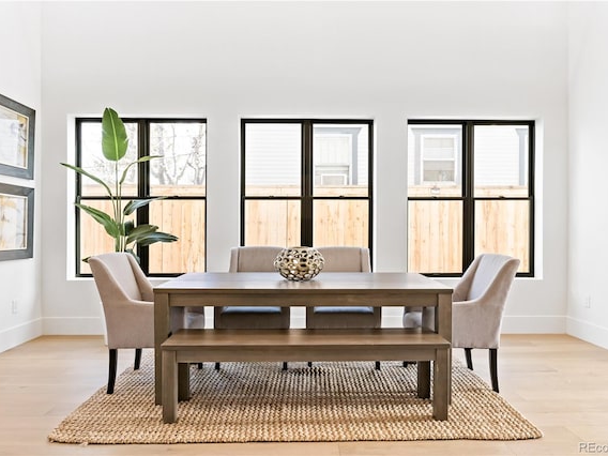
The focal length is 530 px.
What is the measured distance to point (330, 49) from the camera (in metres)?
5.23

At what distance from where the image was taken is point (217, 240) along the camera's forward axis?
5209mm

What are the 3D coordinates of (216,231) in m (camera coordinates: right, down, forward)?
(-0.85, 0.04, 5.21)

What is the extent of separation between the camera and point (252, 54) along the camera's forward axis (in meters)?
5.20

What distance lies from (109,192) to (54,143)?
0.98 metres

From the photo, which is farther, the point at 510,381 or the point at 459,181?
the point at 459,181

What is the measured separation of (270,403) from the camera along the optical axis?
122 inches

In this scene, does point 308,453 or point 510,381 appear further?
point 510,381

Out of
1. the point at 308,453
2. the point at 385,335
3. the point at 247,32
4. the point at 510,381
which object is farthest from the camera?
the point at 247,32

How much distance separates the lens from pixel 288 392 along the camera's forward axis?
329 centimetres

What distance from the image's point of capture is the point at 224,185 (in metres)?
5.19

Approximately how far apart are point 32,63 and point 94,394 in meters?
3.36

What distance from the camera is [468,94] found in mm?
5266

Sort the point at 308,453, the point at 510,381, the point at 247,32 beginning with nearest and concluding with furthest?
the point at 308,453 → the point at 510,381 → the point at 247,32

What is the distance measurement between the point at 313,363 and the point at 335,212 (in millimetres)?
1857

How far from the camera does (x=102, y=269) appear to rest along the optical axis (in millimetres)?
3217

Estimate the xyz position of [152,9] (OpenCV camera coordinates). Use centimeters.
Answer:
(-148, -213, 519)

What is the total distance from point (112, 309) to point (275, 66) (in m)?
3.00

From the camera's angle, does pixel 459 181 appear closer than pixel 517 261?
No

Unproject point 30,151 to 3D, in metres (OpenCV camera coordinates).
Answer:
(-2.53, -0.71, 4.93)

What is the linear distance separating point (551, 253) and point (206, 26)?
4076 millimetres

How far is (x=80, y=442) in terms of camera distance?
256 centimetres

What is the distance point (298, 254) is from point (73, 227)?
10.0ft
